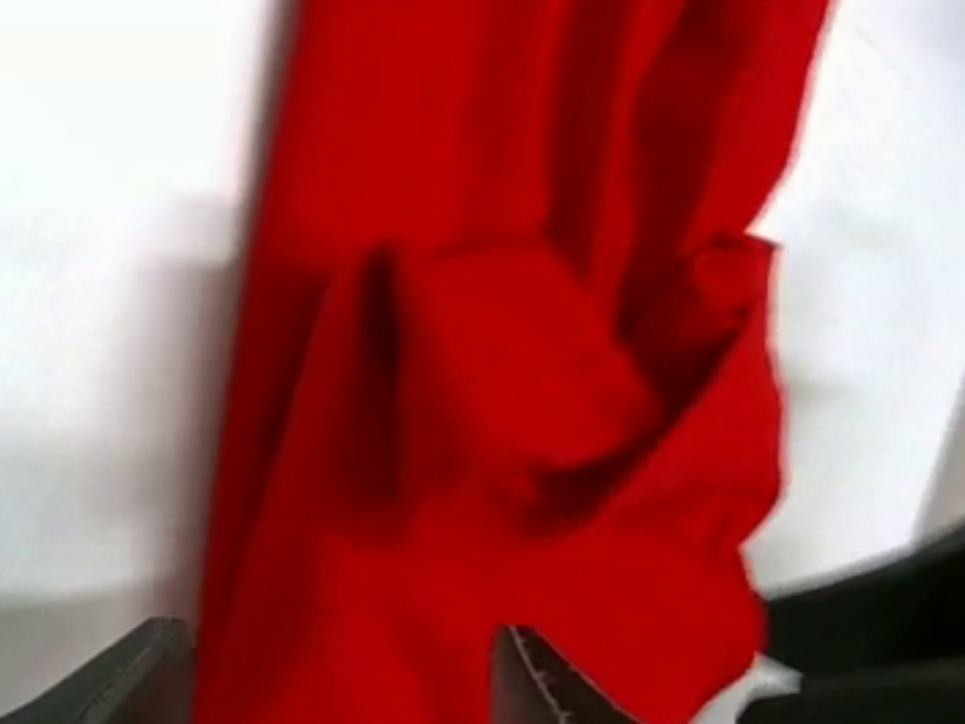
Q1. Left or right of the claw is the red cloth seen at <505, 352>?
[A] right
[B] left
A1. A

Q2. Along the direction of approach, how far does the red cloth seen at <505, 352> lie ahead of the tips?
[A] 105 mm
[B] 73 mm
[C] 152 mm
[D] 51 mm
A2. B

